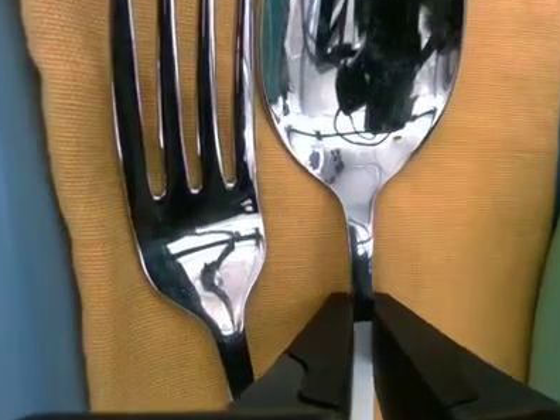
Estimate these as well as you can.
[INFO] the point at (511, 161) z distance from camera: 108 millimetres
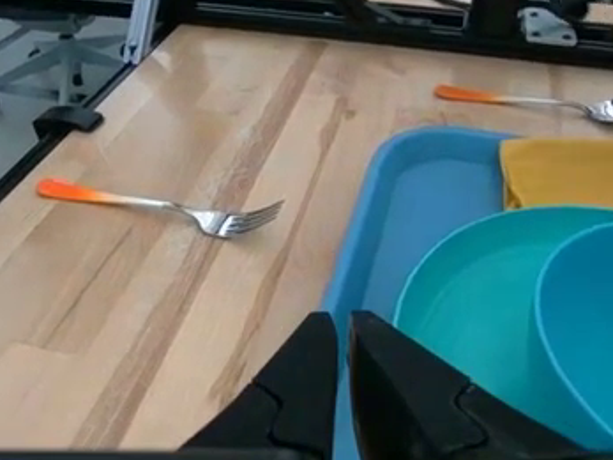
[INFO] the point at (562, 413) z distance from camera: 223 millimetres
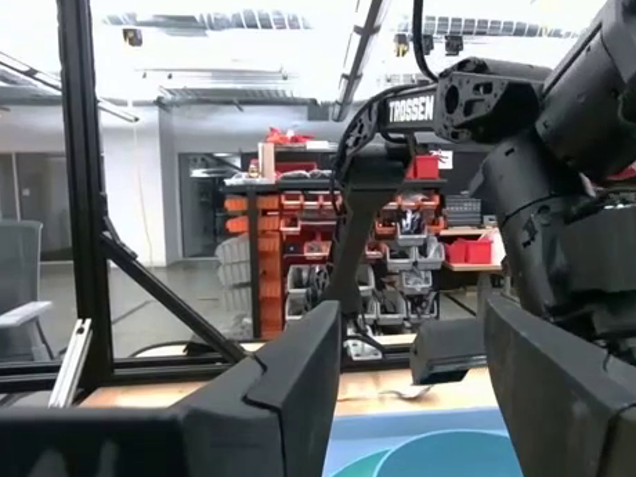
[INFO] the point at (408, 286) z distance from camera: 2428 millimetres
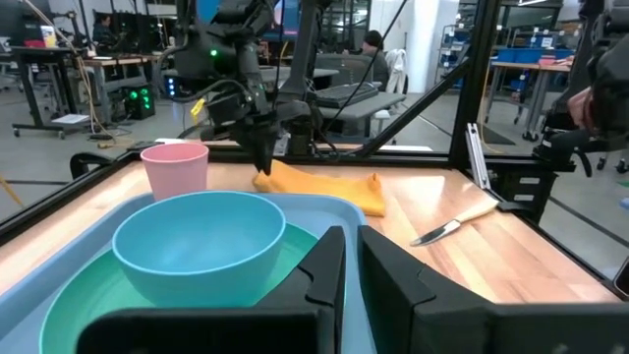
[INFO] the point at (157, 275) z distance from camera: 224 millimetres
